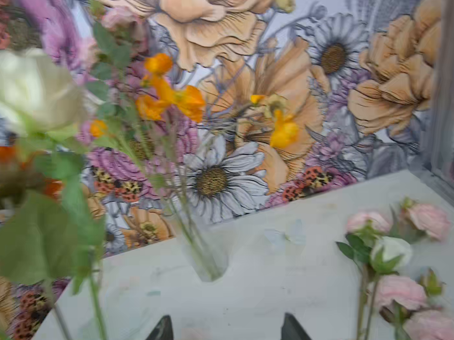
Q1. Specify the displacement of the fingertips to the white rose at 30,89, resolved along the gripper's left-right, up-down and forward-back axes.
A) 15.8cm to the left, 8.3cm up, 12.7cm forward
B) 15.8cm to the right, 8.3cm down, 12.7cm forward
C) 15.8cm to the right, 8.3cm up, 12.7cm forward
D) 15.8cm to the left, 8.3cm down, 12.7cm forward
A1. A

Q2. Quick one: is the pale pink flower at 439,333 leftward of the tool tip?
A) No
B) Yes
A2. A

Q3. distance from camera to the pale pink flower at 439,333?
A) 18.1cm
B) 38.8cm
C) 26.5cm
D) 56.7cm
A3. C

